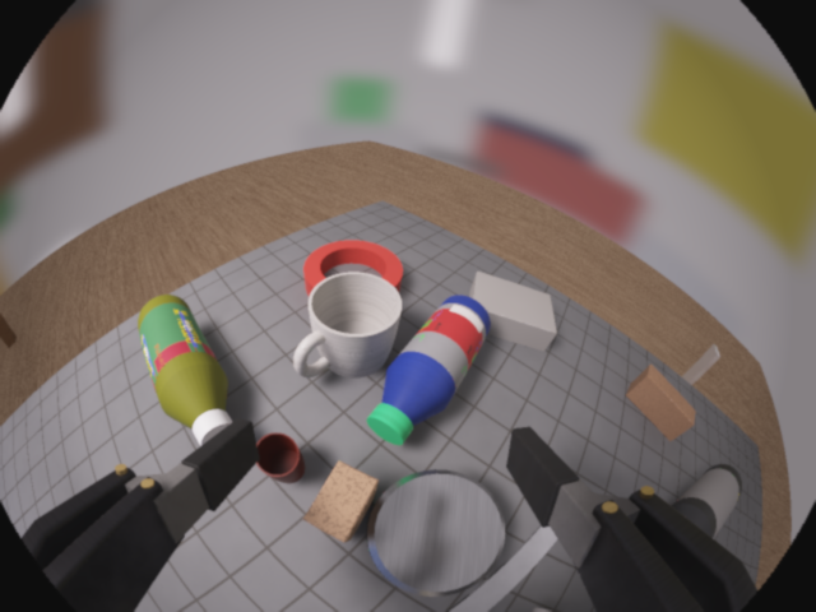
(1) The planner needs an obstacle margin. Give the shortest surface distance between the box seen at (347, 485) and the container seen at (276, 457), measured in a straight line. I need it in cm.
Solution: 2.8cm.
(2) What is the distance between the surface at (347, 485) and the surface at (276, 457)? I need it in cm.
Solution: 9.4cm.
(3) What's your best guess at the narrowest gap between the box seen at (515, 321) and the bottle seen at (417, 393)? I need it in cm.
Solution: 1.6cm.
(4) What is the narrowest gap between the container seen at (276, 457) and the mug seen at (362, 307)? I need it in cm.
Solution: 4.9cm.
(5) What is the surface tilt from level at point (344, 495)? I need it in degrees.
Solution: 0 deg.
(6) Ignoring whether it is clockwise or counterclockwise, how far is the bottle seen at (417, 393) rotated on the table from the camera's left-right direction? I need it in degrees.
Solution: 58 deg.
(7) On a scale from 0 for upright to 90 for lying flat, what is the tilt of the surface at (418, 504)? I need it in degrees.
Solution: 90 deg.
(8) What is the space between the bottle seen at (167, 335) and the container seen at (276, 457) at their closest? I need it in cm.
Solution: 2.3cm.
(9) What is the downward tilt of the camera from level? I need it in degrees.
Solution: 42 deg.
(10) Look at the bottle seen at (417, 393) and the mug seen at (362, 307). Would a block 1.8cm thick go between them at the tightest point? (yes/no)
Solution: No.
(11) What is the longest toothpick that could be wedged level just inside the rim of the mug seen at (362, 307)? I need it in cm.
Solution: 6.8cm.
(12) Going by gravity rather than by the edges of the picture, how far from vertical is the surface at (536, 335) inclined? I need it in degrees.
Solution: 0 deg.
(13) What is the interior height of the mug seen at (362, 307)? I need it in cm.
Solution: 5.4cm.
